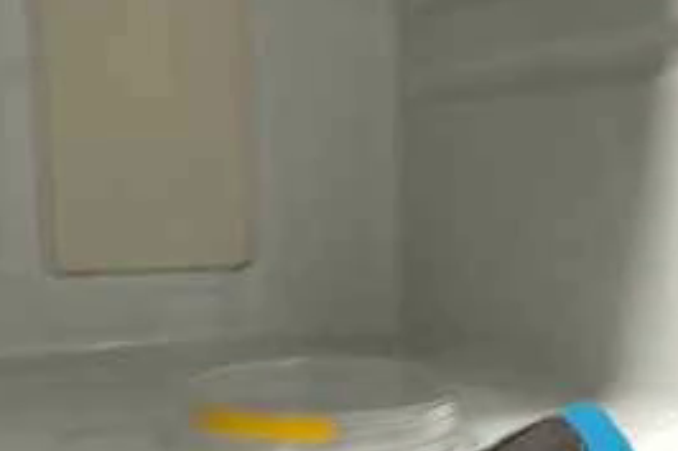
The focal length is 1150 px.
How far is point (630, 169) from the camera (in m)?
0.431
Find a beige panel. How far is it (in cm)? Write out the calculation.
Location: (136, 21)
Edge pixels: (31, 21), (245, 17)
Size in the image = √((245 − 31)² + (21 − 17)²) = 214 px
Real size ≈ 9.5 cm
Depth = focal length × real size ÷ size in the image = 1150 × 9.5 ÷ 214 = 51.1 cm
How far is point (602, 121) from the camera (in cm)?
44.5
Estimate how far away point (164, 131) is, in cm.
53.8
